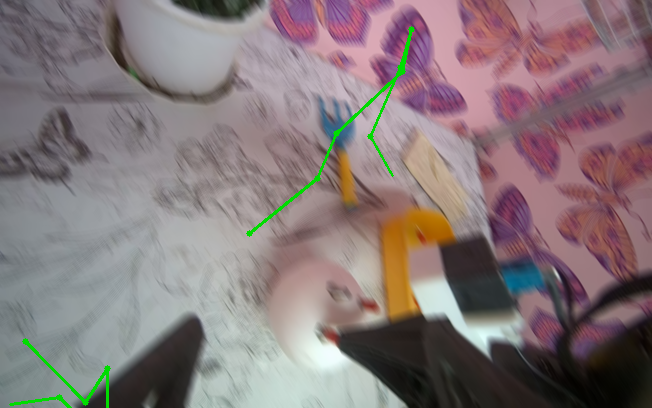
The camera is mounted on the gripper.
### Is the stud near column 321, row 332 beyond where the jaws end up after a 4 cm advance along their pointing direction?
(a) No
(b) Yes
(b)

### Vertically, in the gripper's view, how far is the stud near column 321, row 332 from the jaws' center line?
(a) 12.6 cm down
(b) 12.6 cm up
(a)

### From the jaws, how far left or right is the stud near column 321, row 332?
0.7 cm to the right

